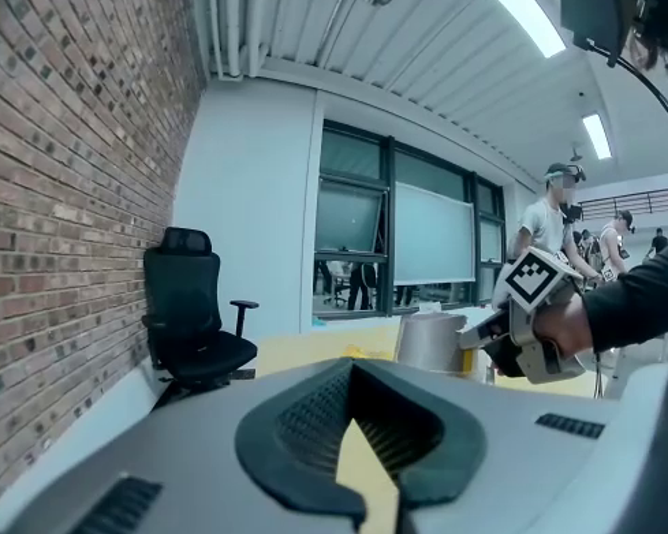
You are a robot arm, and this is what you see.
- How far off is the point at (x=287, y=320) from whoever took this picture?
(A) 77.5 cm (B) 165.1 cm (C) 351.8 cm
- B
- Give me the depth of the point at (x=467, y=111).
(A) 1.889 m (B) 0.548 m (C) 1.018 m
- A
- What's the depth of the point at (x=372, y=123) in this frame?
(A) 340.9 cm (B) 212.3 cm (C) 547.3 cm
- B
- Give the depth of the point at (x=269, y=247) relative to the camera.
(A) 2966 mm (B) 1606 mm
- B
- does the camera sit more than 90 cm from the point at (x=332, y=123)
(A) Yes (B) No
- A
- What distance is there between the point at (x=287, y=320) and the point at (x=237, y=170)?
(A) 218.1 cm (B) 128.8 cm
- B
